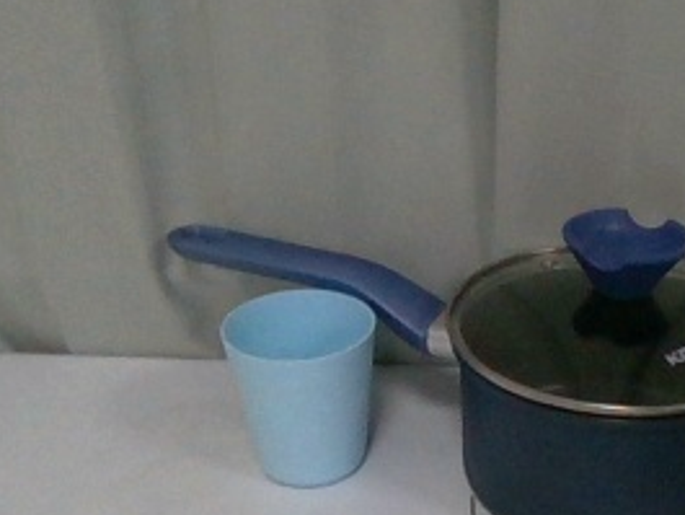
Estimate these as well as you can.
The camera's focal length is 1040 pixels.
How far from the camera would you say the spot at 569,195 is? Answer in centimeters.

56.2 cm.

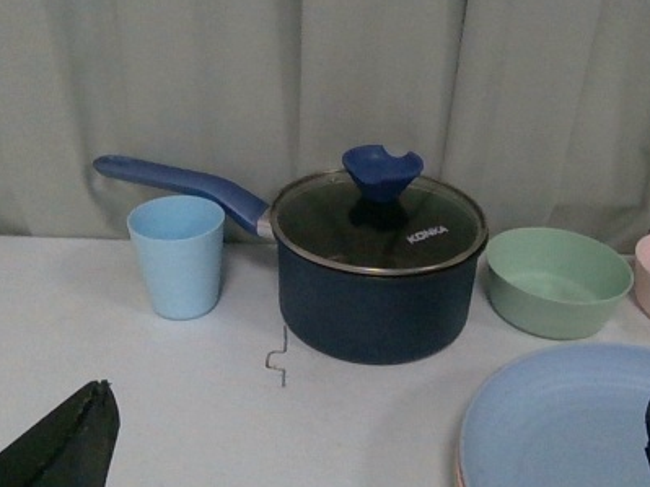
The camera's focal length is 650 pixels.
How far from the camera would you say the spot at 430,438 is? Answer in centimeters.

43.5 cm.

